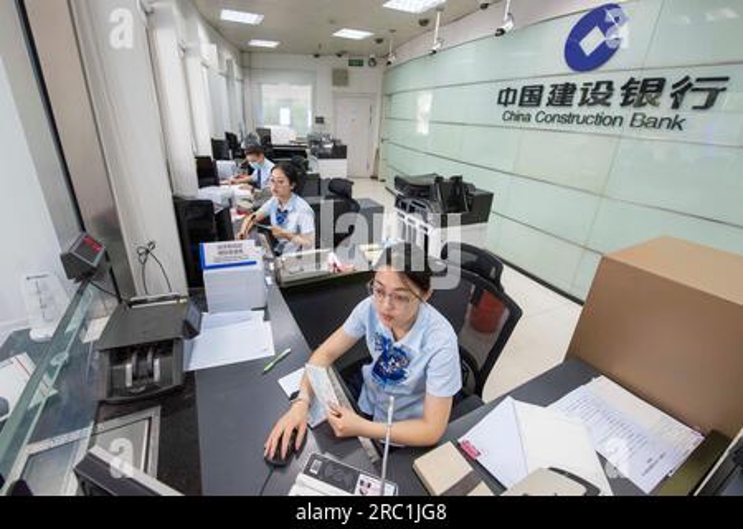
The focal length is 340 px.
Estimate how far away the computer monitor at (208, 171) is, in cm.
359.5
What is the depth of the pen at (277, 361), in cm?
124.1
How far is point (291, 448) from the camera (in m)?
0.90
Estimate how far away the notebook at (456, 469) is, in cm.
84.9
